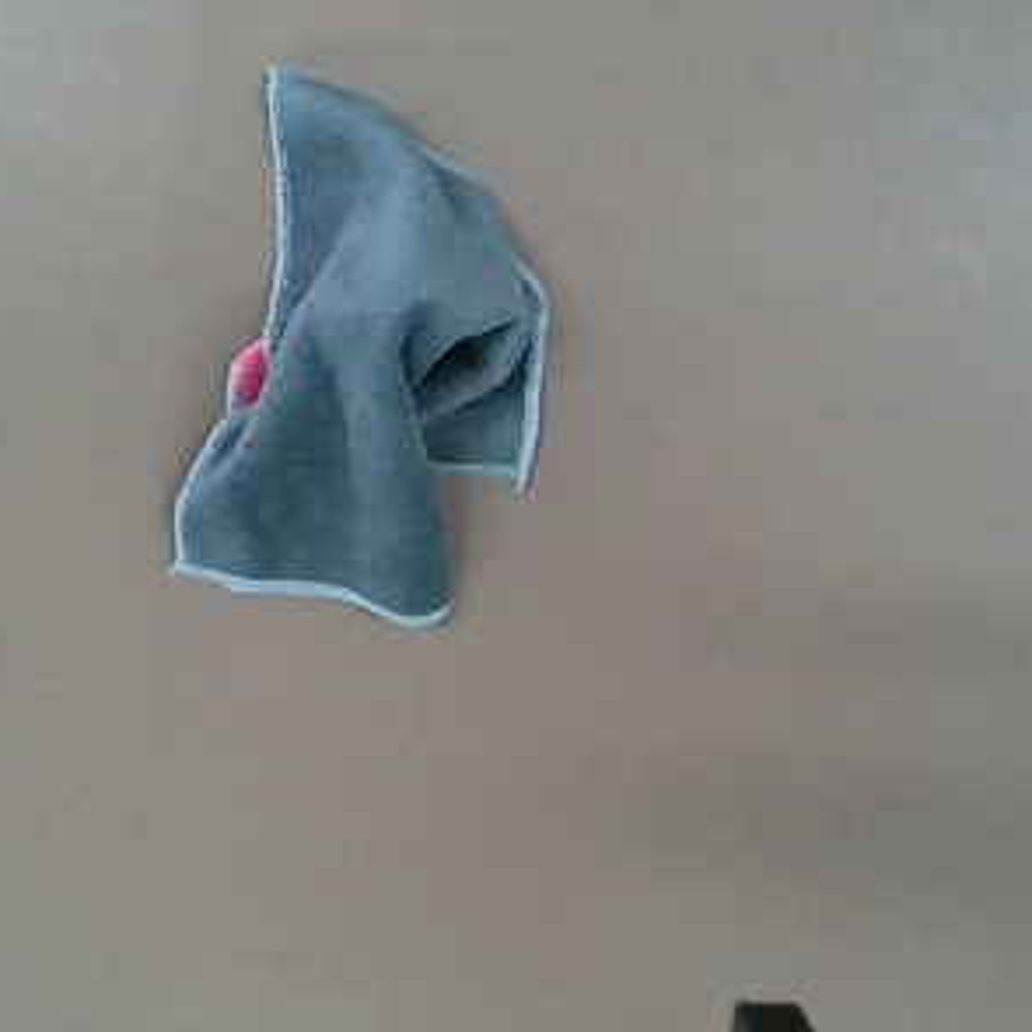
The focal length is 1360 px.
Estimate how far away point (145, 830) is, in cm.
61.0
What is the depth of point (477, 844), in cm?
61.1
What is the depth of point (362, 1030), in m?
0.630
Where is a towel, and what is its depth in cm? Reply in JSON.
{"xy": [393, 372], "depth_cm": 51.3}
